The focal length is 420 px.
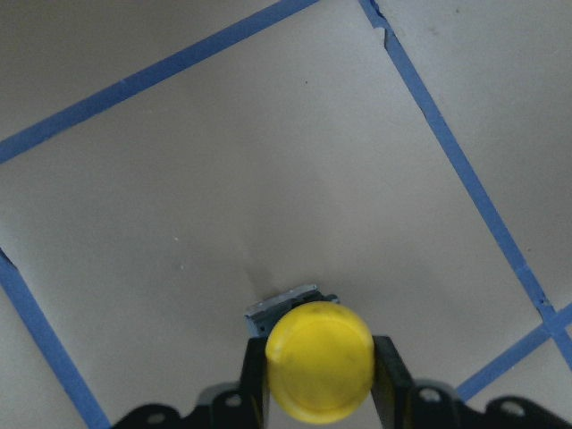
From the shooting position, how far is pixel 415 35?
0.817 feet

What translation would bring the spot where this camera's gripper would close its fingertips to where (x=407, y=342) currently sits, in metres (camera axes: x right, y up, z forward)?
(0.056, -0.014, 0.073)

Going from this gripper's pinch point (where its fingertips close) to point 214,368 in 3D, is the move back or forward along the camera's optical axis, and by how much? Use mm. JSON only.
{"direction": "forward", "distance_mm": 57}

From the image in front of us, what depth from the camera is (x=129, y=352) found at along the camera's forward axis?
0.694ft

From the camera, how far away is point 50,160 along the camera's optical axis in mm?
213

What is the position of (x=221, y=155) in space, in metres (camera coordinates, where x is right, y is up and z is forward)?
(-0.036, 0.032, 0.226)

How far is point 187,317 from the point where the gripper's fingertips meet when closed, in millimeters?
86

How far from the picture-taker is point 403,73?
246mm

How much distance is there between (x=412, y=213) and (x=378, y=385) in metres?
0.120

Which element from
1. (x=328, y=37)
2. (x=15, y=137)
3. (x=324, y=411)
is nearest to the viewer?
(x=324, y=411)

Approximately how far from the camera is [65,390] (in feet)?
0.675

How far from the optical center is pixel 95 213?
21.4 cm

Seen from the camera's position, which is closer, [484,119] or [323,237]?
[323,237]

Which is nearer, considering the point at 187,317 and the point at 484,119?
the point at 187,317

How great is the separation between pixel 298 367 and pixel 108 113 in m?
0.165

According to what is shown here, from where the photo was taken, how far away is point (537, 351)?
0.244 meters

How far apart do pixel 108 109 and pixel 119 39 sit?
0.039 meters

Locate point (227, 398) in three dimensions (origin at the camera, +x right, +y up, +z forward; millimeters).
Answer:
(-16, -50, 112)

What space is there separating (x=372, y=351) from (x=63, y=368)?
0.157m

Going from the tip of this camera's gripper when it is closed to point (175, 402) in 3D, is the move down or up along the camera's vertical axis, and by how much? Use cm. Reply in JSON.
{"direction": "down", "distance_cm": 3.9}

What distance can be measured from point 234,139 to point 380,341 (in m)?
0.132

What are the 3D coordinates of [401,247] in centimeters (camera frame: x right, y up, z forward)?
(6.5, -1.9, 23.7)

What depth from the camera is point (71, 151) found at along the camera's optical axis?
21.5cm

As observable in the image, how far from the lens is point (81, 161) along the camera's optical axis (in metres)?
0.215

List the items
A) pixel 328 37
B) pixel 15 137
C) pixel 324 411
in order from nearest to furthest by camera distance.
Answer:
pixel 324 411 < pixel 15 137 < pixel 328 37

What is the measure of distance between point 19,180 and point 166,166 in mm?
73

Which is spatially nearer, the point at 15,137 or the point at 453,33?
the point at 15,137
